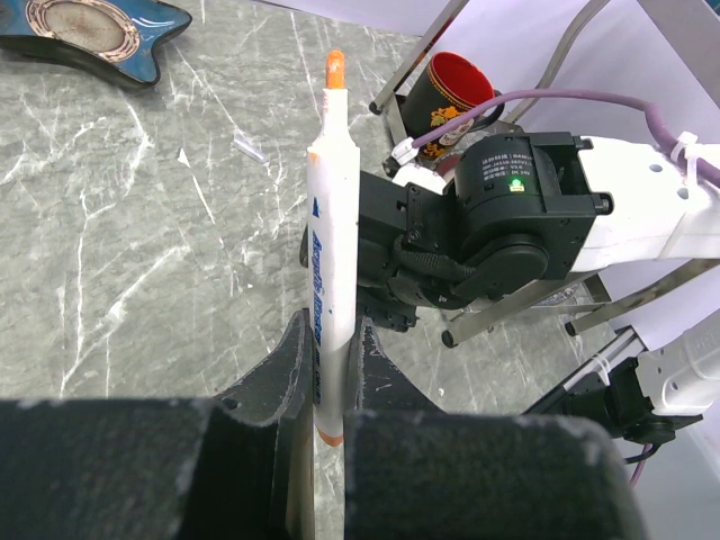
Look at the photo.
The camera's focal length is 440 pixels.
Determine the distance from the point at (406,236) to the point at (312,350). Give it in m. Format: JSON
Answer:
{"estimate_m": 0.164}
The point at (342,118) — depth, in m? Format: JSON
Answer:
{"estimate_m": 0.097}
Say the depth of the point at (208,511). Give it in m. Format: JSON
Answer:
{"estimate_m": 0.035}
